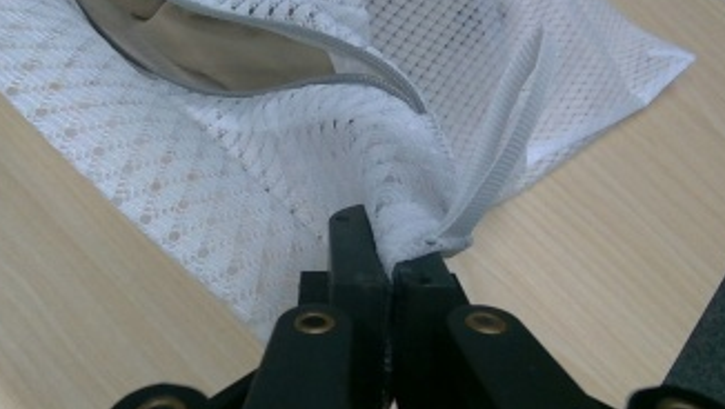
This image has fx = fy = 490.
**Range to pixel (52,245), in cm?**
23.4 centimeters

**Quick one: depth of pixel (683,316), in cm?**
30.8 centimeters

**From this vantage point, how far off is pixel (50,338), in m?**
0.221 meters

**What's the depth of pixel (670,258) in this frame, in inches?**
12.6 inches

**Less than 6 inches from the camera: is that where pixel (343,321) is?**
yes

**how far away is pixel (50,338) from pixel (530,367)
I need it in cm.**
23.9 centimeters

